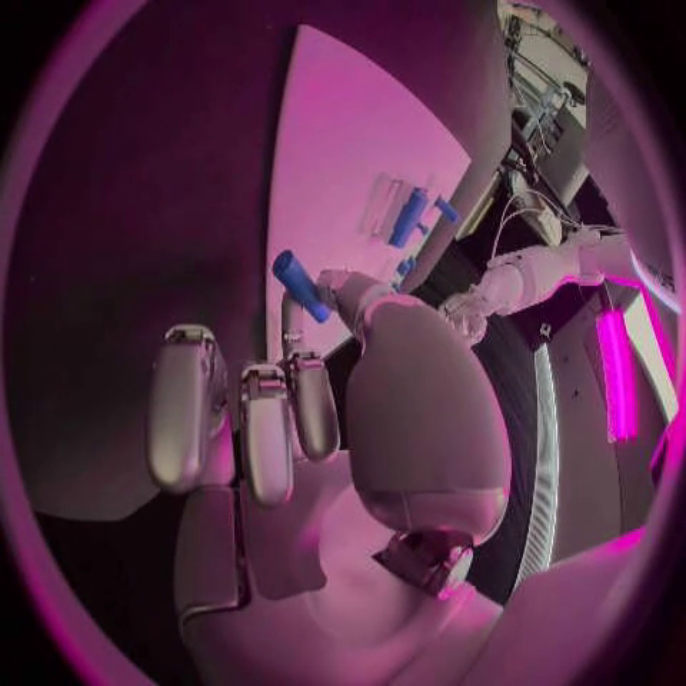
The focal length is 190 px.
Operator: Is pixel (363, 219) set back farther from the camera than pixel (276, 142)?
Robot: Yes
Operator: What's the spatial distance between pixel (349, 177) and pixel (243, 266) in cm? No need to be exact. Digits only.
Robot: 10
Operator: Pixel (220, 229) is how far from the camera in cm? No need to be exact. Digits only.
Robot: 10
